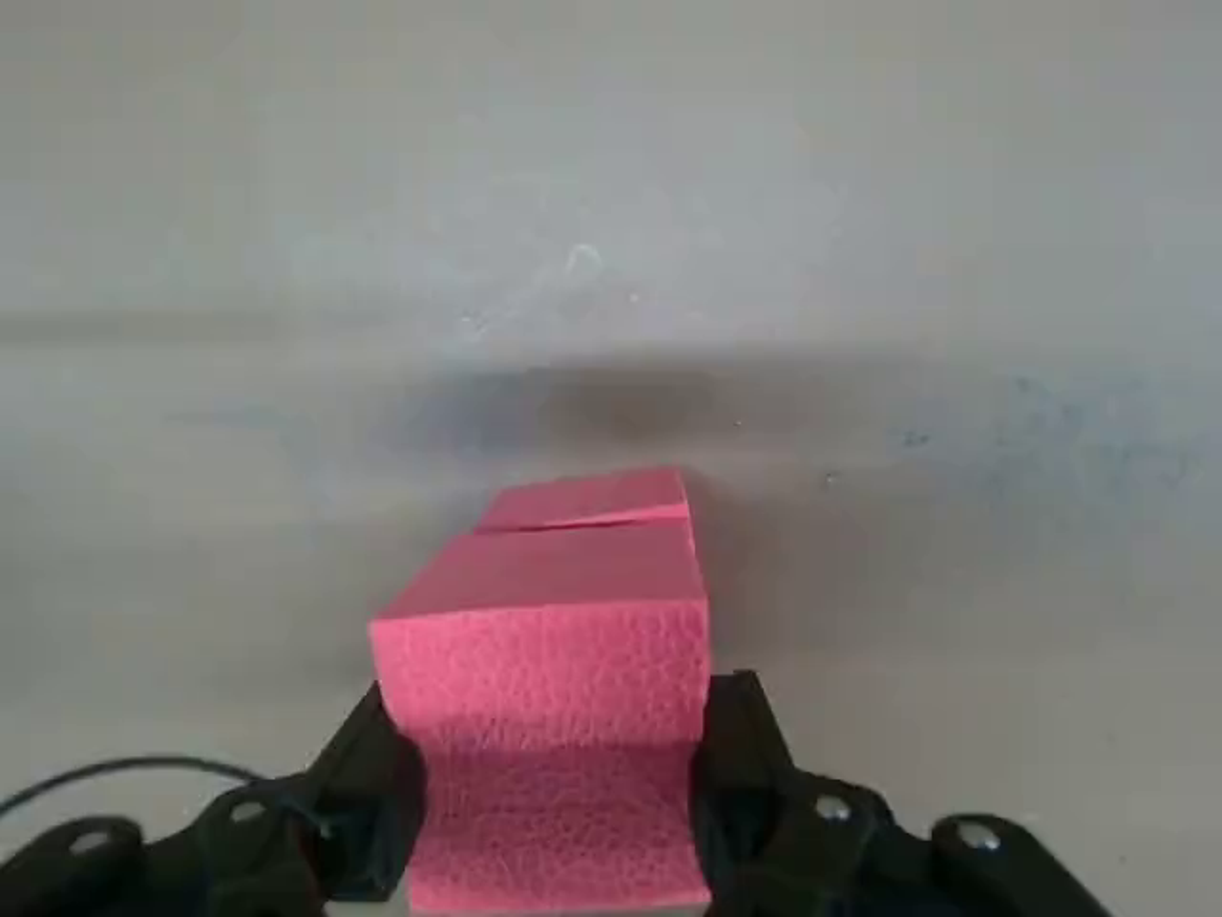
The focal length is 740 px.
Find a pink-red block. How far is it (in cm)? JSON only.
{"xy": [541, 660], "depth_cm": 11.7}
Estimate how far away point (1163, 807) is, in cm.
27.8
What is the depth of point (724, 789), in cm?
10.3
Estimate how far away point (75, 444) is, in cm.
25.5
